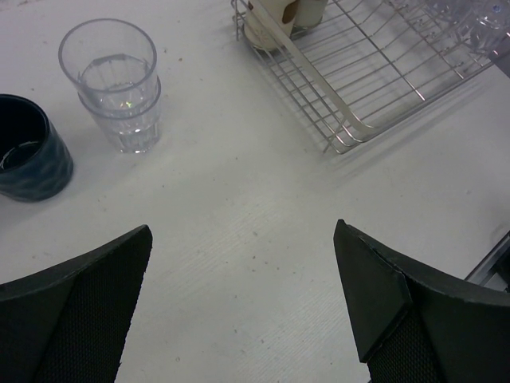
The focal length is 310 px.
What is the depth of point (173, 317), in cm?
33.4
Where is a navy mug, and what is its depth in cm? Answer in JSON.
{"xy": [36, 161], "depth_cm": 29.0}
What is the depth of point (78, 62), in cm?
29.5
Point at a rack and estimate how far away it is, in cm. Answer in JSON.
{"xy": [356, 73], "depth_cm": 51.5}
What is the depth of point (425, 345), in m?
0.076
